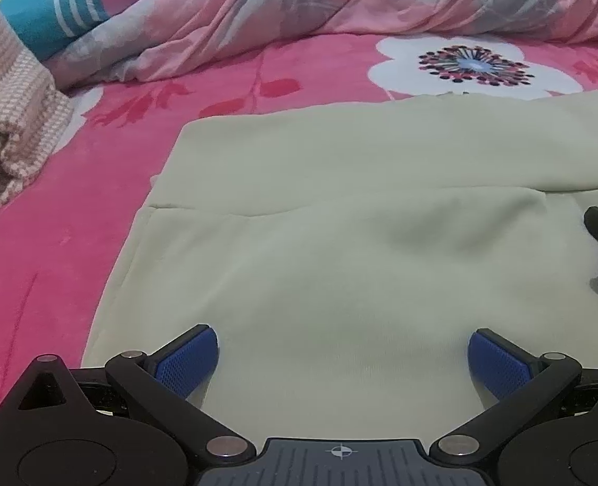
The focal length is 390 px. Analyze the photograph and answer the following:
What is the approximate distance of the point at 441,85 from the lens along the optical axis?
354 millimetres

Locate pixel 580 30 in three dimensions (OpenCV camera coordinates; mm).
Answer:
(413, -325, 412)

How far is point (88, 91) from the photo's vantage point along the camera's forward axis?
1.705 ft

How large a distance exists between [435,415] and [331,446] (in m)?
0.076

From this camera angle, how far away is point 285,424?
0.425ft

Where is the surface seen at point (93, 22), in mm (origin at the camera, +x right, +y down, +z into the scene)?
(-318, -325, 462)

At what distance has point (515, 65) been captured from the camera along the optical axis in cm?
38.2

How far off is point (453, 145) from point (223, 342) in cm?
16.3

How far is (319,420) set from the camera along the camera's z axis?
0.422ft

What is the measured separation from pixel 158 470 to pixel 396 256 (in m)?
0.137

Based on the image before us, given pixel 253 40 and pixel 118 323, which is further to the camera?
pixel 253 40

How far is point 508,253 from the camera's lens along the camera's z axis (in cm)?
16.3

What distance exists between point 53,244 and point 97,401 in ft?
0.723

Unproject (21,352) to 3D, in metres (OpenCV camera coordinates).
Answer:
(-0.169, 0.064, 0.187)

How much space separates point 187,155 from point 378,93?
0.663 feet

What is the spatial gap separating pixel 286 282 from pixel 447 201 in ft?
0.285

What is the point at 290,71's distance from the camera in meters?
0.430

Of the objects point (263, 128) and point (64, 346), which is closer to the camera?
point (64, 346)

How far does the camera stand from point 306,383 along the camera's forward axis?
0.139 metres

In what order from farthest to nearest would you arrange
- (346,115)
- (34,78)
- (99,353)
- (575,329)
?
1. (34,78)
2. (346,115)
3. (99,353)
4. (575,329)

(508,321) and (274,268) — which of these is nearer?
(508,321)

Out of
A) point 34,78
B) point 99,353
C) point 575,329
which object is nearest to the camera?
point 575,329

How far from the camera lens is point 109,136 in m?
0.388
